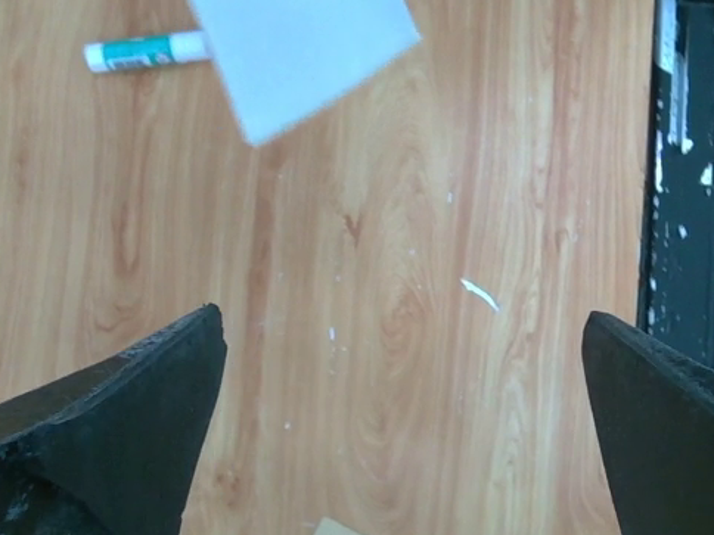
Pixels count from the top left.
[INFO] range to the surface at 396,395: 44 cm
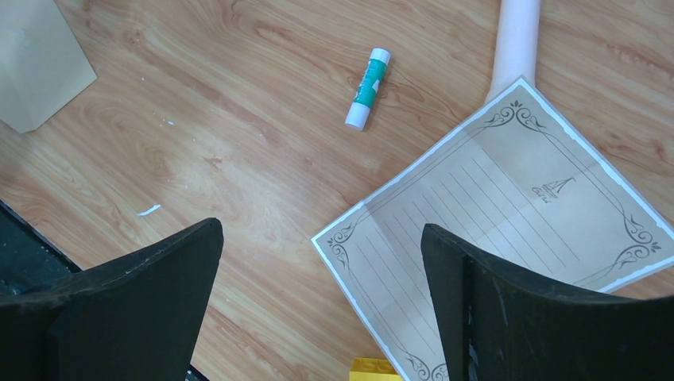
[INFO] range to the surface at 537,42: 33 cm
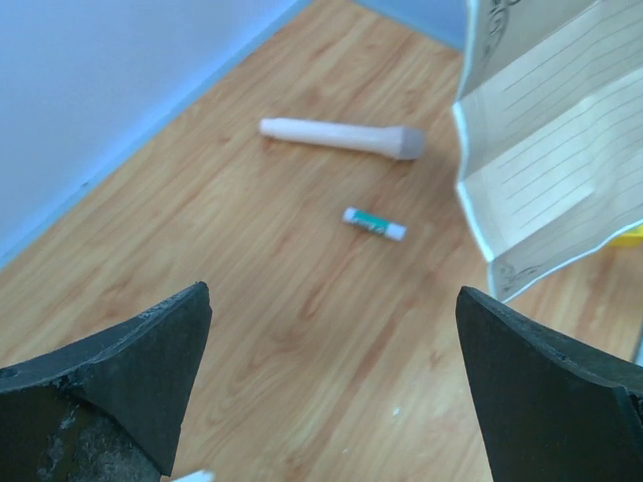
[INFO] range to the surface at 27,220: 57 cm
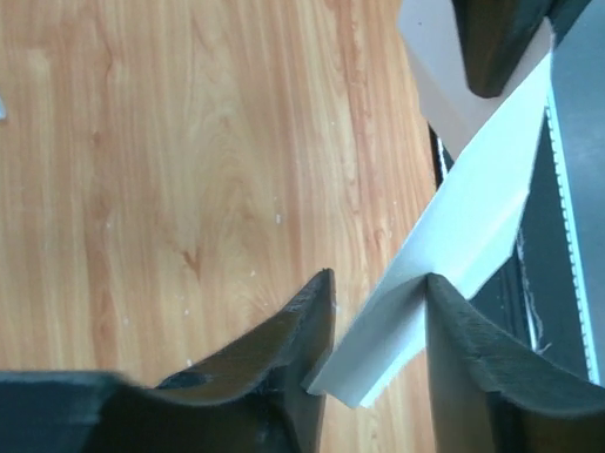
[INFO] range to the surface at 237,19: 42 cm
